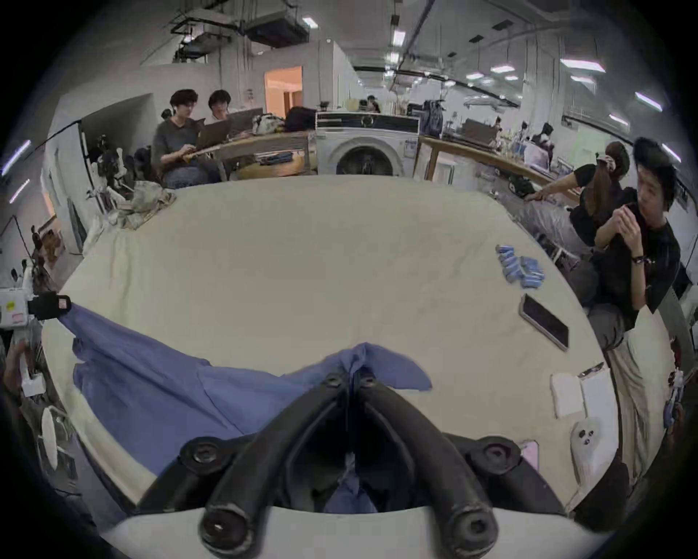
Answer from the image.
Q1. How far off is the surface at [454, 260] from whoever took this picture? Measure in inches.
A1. Around 16.3 in.

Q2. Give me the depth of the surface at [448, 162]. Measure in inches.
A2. About 68.6 in from the camera.

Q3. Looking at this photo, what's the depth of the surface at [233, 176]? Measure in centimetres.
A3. Somewhere near 148.2 cm.

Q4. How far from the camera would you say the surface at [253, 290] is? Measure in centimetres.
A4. About 34.3 cm from the camera.

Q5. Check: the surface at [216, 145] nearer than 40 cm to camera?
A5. no

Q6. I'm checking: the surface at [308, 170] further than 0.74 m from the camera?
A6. yes

